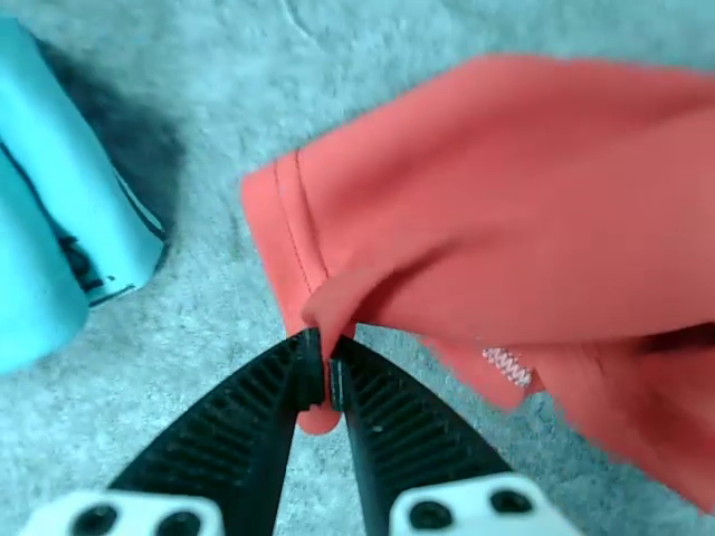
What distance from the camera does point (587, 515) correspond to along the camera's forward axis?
17.7 cm

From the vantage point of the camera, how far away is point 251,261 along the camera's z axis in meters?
0.167

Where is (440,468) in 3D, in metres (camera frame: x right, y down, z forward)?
(0.016, 0.035, 0.085)

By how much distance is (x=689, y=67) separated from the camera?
156 mm

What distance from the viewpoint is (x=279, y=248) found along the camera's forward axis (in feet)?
0.507

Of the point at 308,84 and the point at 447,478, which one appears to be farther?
the point at 308,84

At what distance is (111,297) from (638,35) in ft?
0.594

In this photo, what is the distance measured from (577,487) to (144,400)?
0.152m

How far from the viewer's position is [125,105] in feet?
0.529

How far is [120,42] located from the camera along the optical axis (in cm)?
15.8

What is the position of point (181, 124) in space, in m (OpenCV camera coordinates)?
(-0.051, -0.043, 0.162)

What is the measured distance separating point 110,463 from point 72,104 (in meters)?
0.122

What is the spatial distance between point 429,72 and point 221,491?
130 mm

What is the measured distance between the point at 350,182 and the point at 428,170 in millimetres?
23

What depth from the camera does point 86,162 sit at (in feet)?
0.432

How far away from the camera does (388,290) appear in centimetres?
15.1

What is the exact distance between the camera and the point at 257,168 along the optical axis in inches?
6.34

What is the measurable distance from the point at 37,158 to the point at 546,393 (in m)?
0.165

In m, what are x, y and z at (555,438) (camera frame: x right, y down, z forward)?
(0.072, 0.060, 0.174)

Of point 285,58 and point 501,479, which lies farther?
point 285,58
